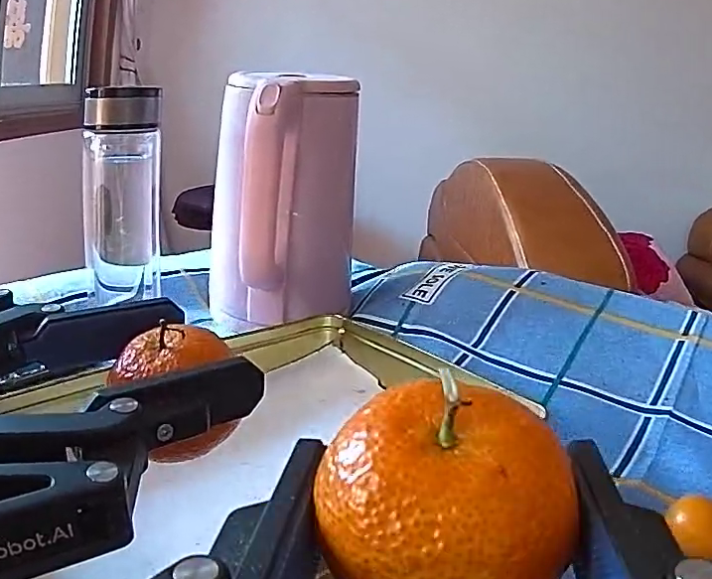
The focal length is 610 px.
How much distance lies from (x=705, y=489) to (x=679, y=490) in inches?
0.70

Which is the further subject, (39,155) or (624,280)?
(39,155)

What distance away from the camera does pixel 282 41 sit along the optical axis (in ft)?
8.082

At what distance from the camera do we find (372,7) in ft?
7.855

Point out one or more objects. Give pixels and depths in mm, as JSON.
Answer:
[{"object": "tray", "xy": [334, 325], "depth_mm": 456}]

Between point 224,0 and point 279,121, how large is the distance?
7.683 ft

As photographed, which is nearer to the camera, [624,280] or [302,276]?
[302,276]

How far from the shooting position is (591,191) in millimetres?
2536

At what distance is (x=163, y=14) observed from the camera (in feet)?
8.023

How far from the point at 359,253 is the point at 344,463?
8.585ft

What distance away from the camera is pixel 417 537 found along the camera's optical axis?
0.082m

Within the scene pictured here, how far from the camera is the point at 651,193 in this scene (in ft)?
8.224

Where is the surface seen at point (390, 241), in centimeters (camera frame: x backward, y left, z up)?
(-267.8, -15.2, 20.9)

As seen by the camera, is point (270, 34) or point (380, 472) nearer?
point (380, 472)

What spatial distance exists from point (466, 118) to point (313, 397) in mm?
2289

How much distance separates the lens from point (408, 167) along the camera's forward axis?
2.584 m

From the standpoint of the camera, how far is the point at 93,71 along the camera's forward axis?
6.881 ft

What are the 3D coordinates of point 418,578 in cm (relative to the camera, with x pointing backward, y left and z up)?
(-8.0, -0.8, -4.1)
